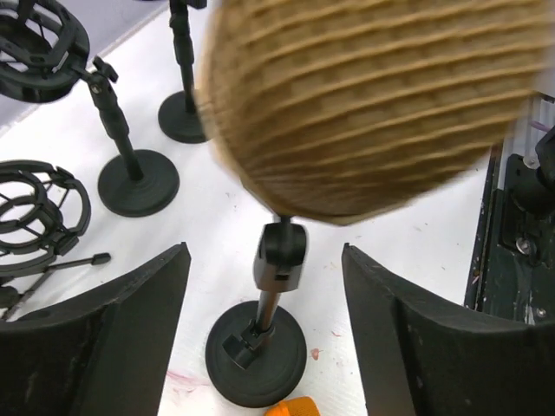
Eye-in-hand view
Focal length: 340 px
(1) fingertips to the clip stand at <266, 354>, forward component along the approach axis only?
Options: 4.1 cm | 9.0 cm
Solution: 4.1 cm
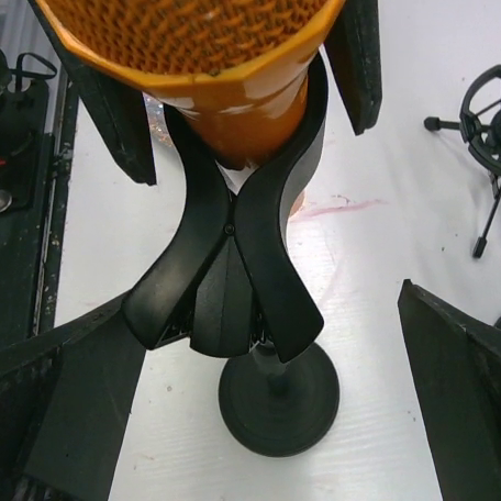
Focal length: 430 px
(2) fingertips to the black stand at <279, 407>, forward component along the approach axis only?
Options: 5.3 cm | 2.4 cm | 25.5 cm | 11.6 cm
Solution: 5.3 cm
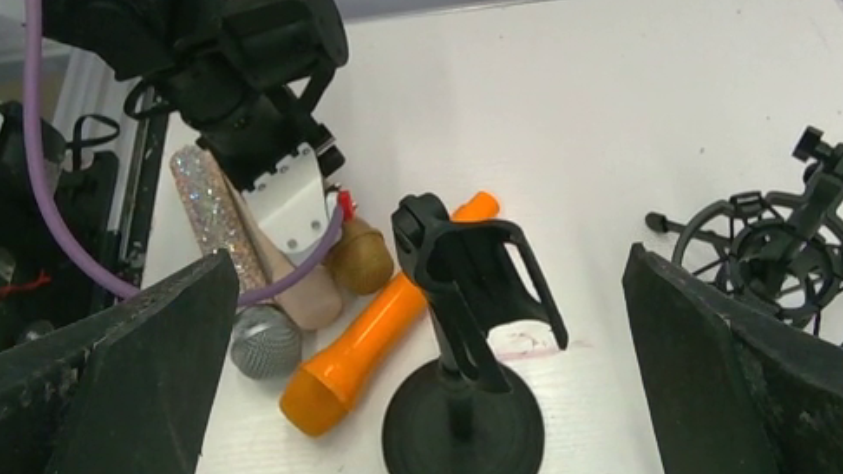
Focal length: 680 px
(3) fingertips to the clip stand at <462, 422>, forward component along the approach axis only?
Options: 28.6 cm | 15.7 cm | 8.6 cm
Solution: 8.6 cm
